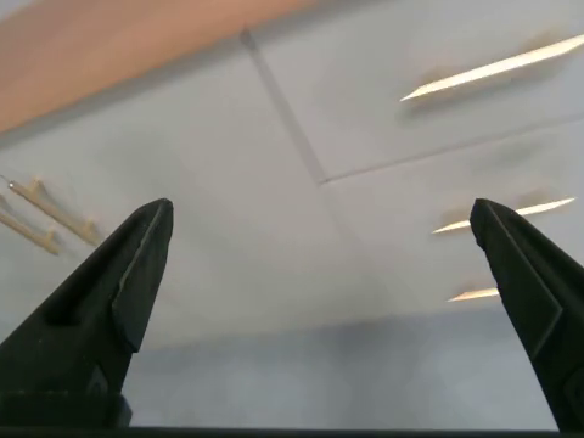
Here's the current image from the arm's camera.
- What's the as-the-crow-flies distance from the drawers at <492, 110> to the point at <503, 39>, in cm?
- 7.3 centimetres
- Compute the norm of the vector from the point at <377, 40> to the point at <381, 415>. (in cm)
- 72.5 centimetres
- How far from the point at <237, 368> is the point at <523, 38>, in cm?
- 90.3 centimetres
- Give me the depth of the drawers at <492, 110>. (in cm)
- 38.3 centimetres
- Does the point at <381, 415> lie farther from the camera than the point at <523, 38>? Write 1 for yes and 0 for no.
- 1
